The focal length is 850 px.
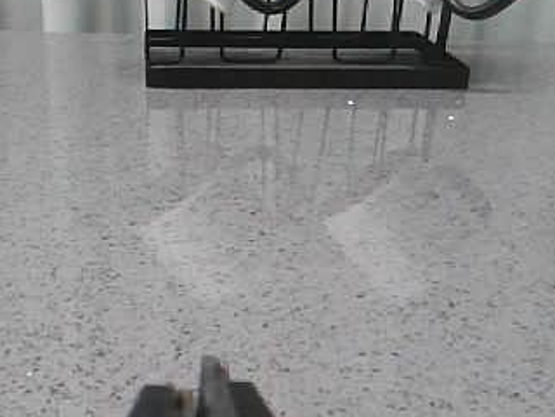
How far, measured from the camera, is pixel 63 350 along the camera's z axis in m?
0.28

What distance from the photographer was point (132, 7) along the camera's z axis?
75.4 cm

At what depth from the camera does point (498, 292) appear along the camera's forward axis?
0.33m

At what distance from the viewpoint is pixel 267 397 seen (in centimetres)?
26.0

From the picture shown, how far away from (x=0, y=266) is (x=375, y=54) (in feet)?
1.48

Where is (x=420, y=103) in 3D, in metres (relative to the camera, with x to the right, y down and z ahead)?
(0.094, -0.069, 0.582)

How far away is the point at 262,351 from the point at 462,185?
0.640 ft

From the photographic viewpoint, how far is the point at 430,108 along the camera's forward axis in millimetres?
569

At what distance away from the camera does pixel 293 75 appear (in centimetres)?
59.8

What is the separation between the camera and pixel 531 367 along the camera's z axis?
0.29m

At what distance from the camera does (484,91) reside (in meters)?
0.62

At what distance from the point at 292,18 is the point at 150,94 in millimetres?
199

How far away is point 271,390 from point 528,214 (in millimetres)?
195

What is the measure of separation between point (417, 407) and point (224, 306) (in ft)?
0.27

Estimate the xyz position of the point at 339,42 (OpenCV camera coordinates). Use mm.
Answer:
(50, -137, 723)

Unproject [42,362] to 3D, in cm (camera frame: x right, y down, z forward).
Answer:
(-7.6, 5.0, 26.9)

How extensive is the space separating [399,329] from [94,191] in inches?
6.85

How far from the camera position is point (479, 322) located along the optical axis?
0.31 metres
